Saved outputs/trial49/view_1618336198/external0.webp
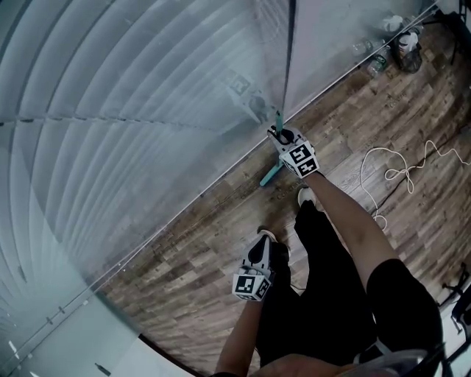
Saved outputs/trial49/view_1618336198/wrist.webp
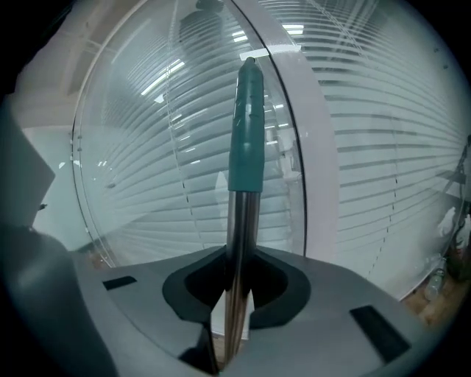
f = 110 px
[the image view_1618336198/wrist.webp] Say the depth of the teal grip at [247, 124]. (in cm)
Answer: 7.5 cm.
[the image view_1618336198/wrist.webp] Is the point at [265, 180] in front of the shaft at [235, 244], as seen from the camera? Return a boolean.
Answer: False
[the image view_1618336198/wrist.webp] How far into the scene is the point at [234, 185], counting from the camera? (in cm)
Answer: 7.7 cm.
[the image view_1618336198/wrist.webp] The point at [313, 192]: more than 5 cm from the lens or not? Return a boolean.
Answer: True
